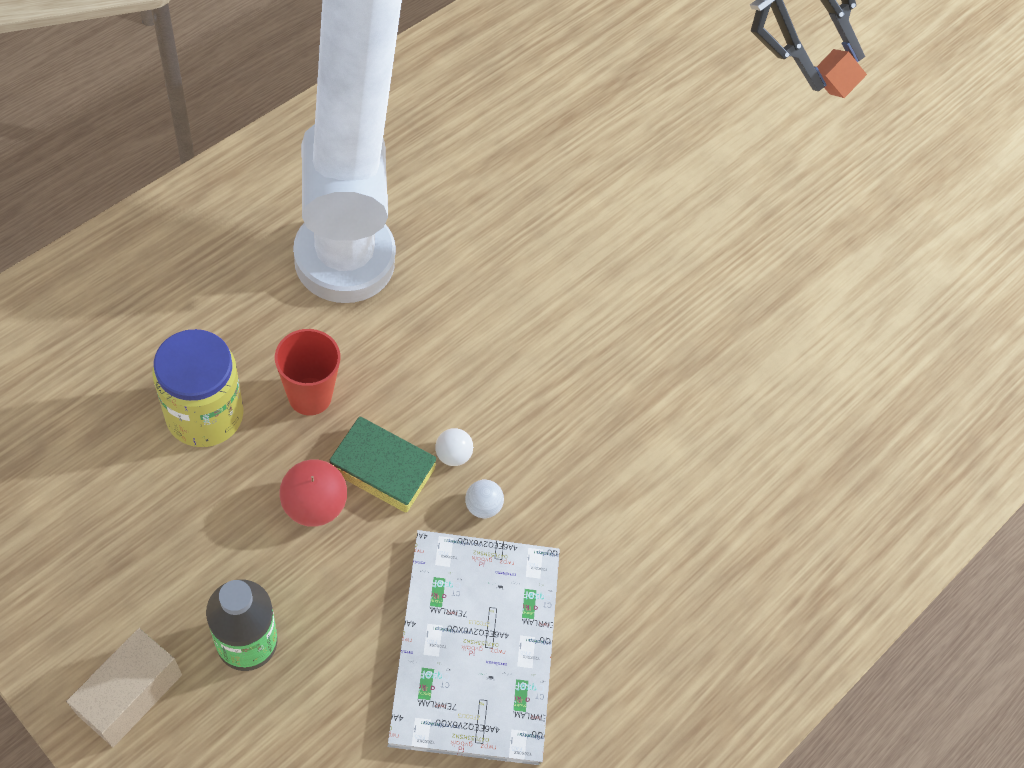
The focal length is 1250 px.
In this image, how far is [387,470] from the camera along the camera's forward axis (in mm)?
1379

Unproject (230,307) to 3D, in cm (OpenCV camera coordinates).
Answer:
(-33.6, -9.1, 148.5)

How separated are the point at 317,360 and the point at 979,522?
0.80 meters

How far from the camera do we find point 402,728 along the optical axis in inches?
49.60

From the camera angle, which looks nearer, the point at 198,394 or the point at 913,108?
the point at 198,394

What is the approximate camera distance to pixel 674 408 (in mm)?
1490

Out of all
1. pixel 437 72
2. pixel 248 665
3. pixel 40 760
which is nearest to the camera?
pixel 248 665

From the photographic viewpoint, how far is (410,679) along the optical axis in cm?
128.4

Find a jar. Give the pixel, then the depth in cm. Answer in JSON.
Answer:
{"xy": [198, 387], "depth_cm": 129.2}

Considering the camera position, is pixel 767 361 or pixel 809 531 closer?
pixel 809 531

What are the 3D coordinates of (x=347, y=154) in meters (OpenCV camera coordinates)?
(-0.171, -0.238, 1.292)

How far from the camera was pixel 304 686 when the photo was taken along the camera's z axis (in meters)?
1.29

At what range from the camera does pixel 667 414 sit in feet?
4.87

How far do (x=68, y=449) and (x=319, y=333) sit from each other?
306 millimetres

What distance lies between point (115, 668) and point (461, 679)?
34.4 cm

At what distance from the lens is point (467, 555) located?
135.4 cm

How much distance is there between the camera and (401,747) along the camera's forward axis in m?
1.27

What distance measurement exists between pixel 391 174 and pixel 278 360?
0.36 m
